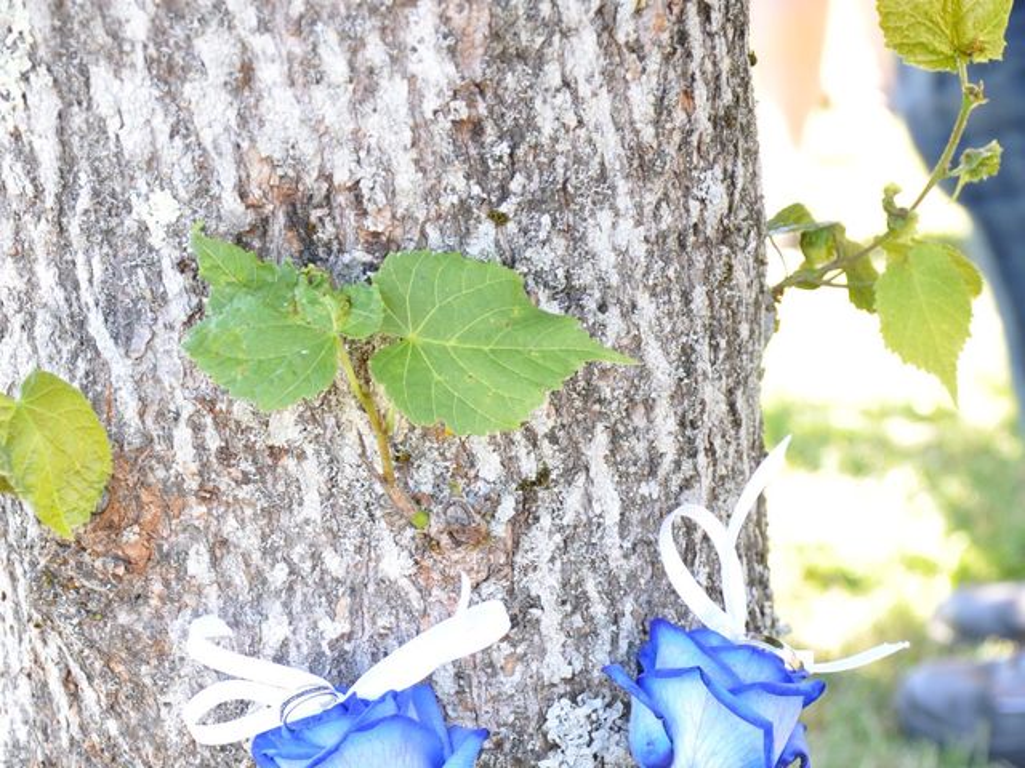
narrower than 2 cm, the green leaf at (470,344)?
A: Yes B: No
B
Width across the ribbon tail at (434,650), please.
0.9 cm
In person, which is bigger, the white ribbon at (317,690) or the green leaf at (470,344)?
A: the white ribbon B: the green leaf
A
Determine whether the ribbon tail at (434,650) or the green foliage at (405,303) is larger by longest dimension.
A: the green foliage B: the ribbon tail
A
